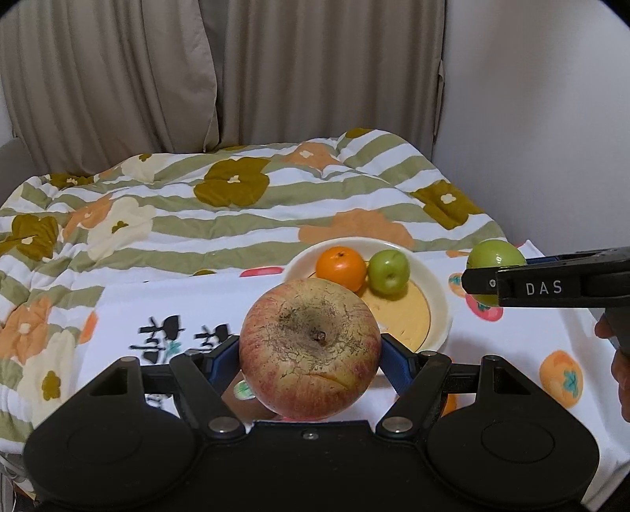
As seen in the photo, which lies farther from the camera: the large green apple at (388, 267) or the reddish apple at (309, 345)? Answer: large green apple
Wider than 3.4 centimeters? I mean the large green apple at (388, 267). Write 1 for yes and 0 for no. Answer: 1
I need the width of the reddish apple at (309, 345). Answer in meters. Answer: 0.065
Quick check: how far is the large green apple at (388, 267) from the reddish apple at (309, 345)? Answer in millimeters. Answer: 237
